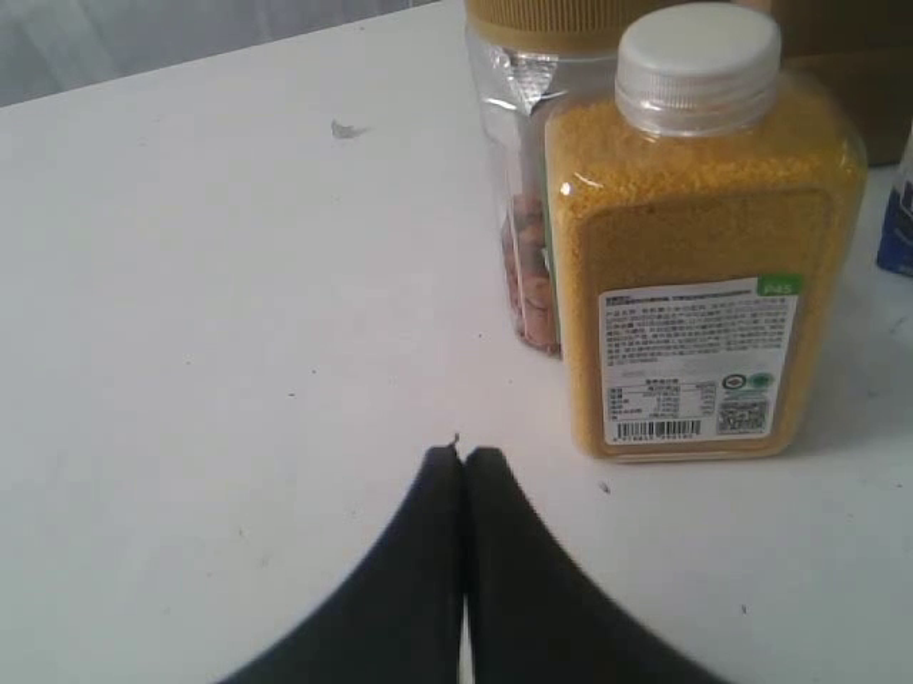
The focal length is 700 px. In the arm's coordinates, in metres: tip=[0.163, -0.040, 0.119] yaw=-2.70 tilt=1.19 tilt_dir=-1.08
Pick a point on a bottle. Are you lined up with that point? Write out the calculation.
Bottle: at (699, 272)
Spot straight below the gripper: below the image
Offset right in the image: about 0.065 m
Offset up in the image: about 0.088 m
Image right, in the arm's axes = (cos(yaw), sin(yaw)) = (cos(-2.70), sin(-2.70)) = (-0.904, -0.427)
Image up, in the arm's axes = (-sin(yaw), cos(yaw)) = (0.427, -0.904)
Move = offset right * image right + offset up * image up = 0.065 * (-0.904, -0.427) + 0.088 * (0.427, -0.904) = (-0.021, -0.107) m
Target = tip + move = (0.163, -0.040) + (-0.021, -0.107) = (0.142, -0.147) m
Distance to move = sqrt((-0.021)^2 + (-0.107)^2) = 0.109 m
Lined up (within 0.02 m)? 0.109 >= 0.02, so no
